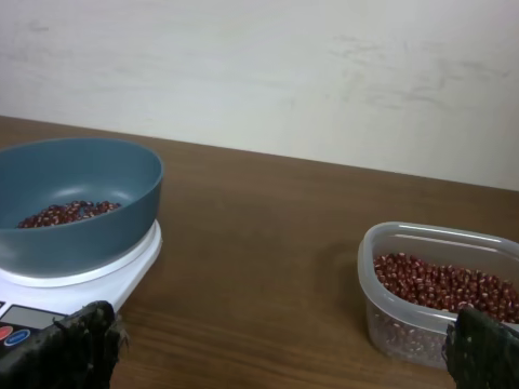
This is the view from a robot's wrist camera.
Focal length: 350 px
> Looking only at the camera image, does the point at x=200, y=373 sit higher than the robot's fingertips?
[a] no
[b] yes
[a]
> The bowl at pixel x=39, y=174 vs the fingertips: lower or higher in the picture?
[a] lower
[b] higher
[b]
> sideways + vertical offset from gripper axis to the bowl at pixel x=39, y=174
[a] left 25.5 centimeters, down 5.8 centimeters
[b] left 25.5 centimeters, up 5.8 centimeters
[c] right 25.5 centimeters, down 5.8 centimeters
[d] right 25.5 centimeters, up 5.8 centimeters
[a]
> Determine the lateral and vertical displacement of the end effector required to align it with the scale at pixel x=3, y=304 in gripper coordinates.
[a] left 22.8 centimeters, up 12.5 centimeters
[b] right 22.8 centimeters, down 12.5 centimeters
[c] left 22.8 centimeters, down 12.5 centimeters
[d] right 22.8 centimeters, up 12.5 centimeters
[c]
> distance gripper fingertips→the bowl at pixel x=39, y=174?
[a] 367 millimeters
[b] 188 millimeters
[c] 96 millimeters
[a]
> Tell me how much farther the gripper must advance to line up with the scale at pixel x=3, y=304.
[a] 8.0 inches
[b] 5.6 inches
[b]
